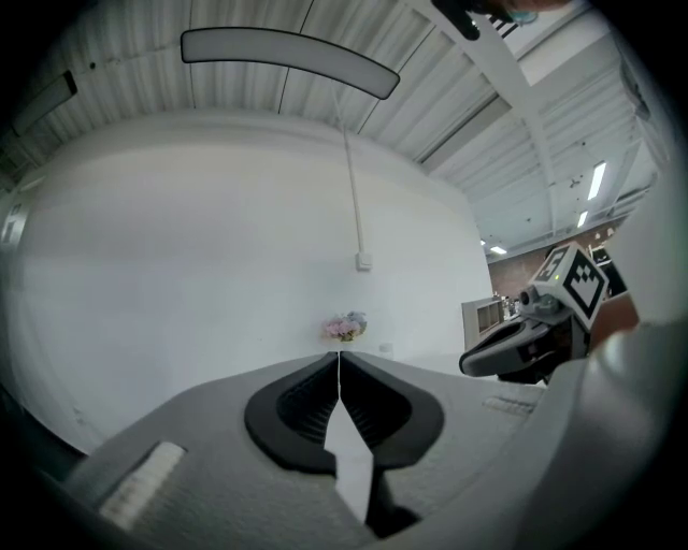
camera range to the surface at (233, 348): 56.5 centimetres
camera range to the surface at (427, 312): 104.0 centimetres
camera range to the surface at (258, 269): 69.4 centimetres
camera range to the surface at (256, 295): 66.2 centimetres
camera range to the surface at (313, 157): 100.8 centimetres
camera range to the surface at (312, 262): 80.6 centimetres
